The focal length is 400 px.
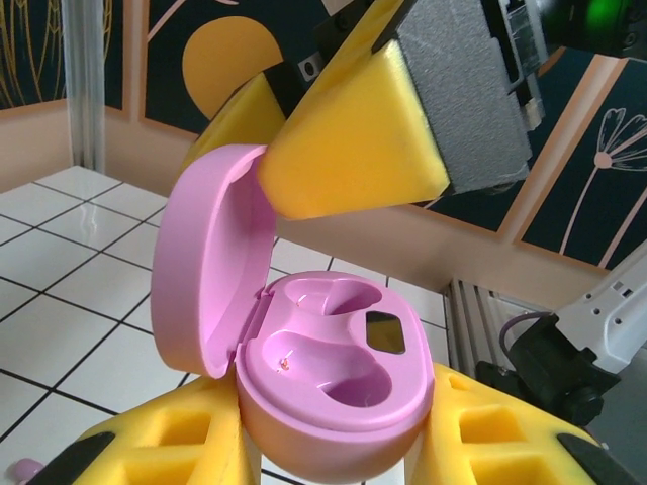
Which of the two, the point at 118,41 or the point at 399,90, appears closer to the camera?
the point at 399,90

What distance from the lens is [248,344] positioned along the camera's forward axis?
80mm

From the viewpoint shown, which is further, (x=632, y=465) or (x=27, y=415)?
(x=632, y=465)

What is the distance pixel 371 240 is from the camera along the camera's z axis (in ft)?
2.431

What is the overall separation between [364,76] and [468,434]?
6.9 centimetres

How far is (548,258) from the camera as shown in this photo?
69.2 centimetres

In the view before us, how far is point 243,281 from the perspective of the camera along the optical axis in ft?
0.335

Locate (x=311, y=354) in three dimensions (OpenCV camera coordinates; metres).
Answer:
(-0.002, 0.023, 0.083)

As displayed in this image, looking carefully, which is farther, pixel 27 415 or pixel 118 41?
pixel 118 41

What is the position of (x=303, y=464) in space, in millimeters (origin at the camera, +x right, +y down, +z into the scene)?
(-3, 38, 68)

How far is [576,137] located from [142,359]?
2.180 ft

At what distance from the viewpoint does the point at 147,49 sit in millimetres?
661

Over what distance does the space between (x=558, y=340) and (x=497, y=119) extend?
1.225 feet

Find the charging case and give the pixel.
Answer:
(334, 384)

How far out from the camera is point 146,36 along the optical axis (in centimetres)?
65.1

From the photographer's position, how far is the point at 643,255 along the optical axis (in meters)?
0.359

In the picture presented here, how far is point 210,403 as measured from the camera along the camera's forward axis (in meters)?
0.071
